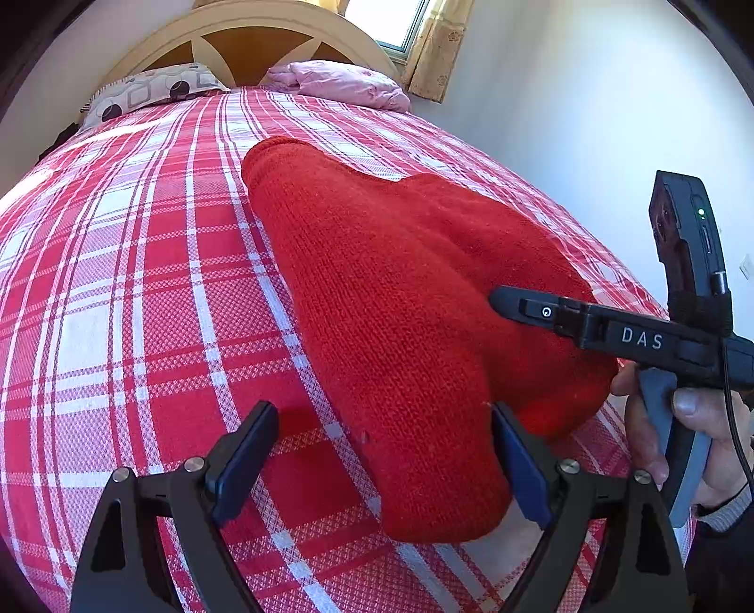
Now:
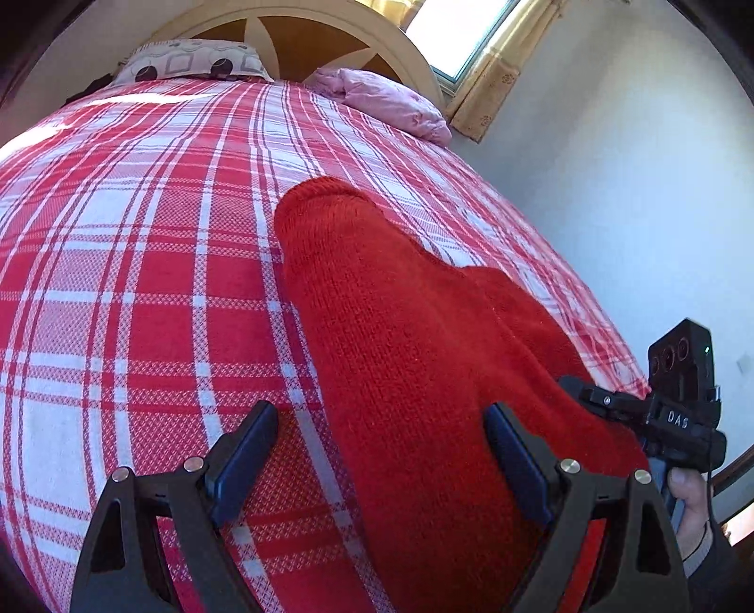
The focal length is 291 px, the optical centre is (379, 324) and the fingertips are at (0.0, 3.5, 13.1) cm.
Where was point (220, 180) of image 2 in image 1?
[198, 169]
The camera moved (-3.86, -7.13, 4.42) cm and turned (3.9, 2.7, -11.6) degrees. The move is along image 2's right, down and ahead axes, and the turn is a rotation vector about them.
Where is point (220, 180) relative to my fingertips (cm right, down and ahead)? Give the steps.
Match in image 1: (198, 169)
Lens distortion: too large to triangulate
Depth ≈ 19.8 cm
Right of the camera ≈ -13.5 cm
Down from the camera ≈ -12.3 cm
Offset = (right, down, depth) - fingertips = (-13.5, -12.3, 19.8) - (0.0, 3.5, 13.1) = (-13.5, -15.8, 6.7) cm
Between the fingers? no
